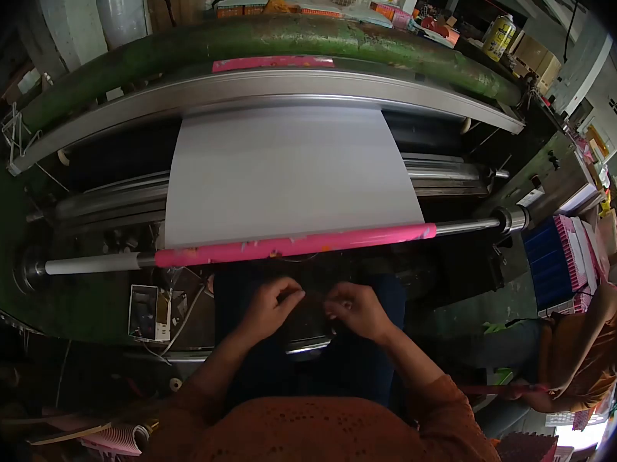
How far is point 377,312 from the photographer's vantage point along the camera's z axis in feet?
1.100

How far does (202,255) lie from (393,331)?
310mm

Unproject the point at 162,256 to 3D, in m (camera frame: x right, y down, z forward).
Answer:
(-0.221, 0.037, 0.307)

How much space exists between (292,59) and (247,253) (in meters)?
0.805

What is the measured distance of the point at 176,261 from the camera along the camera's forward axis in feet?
1.019

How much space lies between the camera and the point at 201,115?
445 mm

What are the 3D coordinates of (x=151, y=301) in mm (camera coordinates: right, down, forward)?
(-600, 266, 729)

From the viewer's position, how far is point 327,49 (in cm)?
27.7

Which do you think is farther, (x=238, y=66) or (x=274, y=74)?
(x=238, y=66)

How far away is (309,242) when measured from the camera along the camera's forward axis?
346 mm

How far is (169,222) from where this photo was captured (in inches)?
13.74

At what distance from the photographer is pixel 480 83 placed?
322 millimetres

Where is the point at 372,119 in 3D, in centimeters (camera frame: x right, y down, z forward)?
(15.1, -26.2, 49.8)

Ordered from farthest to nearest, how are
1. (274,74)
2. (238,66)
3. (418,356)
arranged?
(238,66) > (274,74) > (418,356)

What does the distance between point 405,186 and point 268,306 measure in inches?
13.23

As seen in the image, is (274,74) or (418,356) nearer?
(418,356)

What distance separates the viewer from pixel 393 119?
0.516 meters

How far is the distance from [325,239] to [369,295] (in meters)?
0.110

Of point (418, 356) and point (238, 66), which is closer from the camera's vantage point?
point (418, 356)

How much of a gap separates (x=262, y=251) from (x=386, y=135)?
0.375 m

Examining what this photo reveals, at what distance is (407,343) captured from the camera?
0.315 m

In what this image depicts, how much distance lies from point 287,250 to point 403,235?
193 mm

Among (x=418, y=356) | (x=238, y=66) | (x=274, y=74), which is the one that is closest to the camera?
(x=418, y=356)
